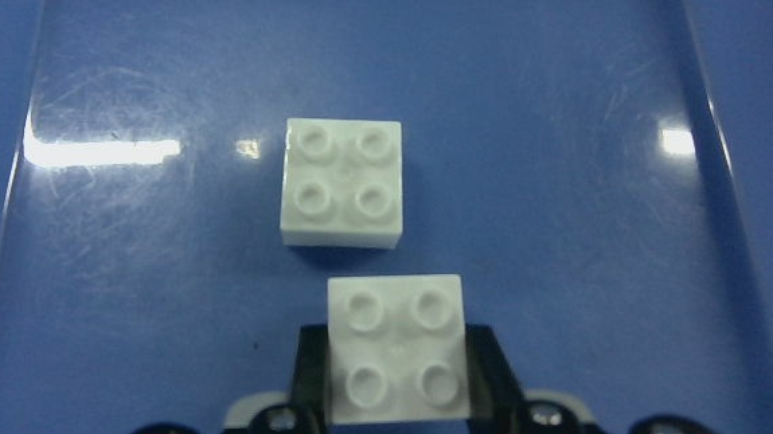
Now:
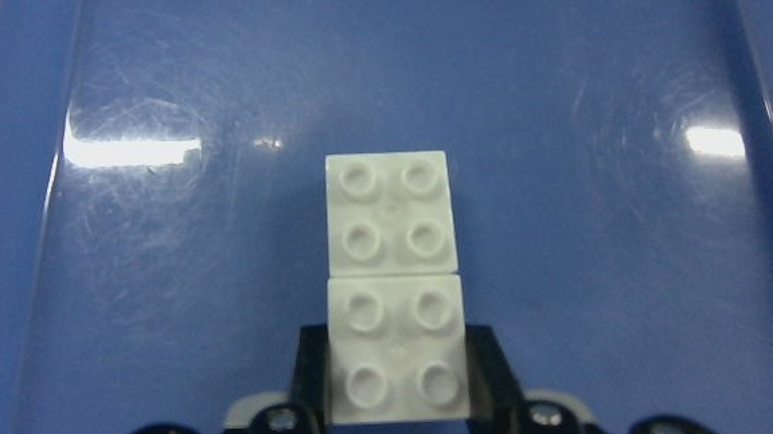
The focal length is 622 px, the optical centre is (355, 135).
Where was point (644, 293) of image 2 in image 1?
[583, 248]
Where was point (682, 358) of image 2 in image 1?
[617, 308]
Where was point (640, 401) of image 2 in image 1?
[577, 347]
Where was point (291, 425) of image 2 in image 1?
on the gripper
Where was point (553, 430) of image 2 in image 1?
on the gripper
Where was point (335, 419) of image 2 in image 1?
on the gripper
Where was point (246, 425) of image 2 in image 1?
on the gripper
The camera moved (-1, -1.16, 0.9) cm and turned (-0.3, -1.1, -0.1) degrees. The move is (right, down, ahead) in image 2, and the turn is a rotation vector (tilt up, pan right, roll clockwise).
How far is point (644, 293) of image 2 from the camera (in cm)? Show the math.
Same point in image 1: (583, 248)
Lens distortion: small
Without the rotation = (583, 248) rotated by (0.3, 1.1, 0.1) degrees = (596, 246)
Disparity in x = 596 − 644 = -48 px
Pixels from centre = 596 − 355 = 241 px
Depth = (focal length × move right − pixels from centre × move ahead) / disparity = (622 × (-1) − 241 × 0.9) / (-48) = (-622 − 216.9) / (-48) = -838.9 / (-48) = 17.5 cm
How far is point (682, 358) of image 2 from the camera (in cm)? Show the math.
Same point in image 1: (617, 308)
Lens distortion: small
Without the rotation = (617, 308) rotated by (0.3, 1.1, 0.1) degrees = (630, 306)
Disparity in x = 630 − 682 = -52 px
Pixels from centre = 630 − 355 = 275 px
Depth = (focal length × move right − pixels from centre × move ahead) / disparity = (622 × (-1) − 275 × 0.9) / (-52) = (-622 − 247.5) / (-52) = -869.5 / (-52) = 16.7 cm
